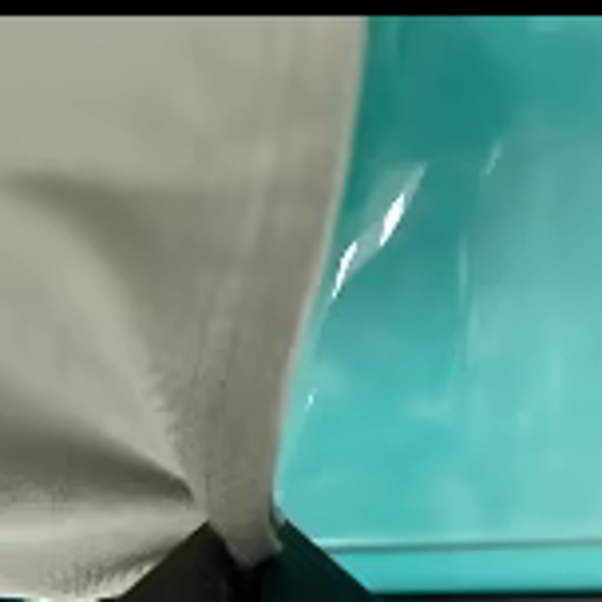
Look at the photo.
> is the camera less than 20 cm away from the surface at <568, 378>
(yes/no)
no
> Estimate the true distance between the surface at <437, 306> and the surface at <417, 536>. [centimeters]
approx 9 cm
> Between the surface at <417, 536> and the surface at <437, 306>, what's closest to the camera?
I'd say the surface at <437, 306>.
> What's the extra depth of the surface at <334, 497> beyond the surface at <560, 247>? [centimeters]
That's about 5 cm.
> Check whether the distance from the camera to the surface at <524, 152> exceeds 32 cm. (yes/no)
no
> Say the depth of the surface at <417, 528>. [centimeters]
Depth: 31 cm.
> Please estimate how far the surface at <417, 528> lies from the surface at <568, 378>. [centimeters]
I get 7 cm.
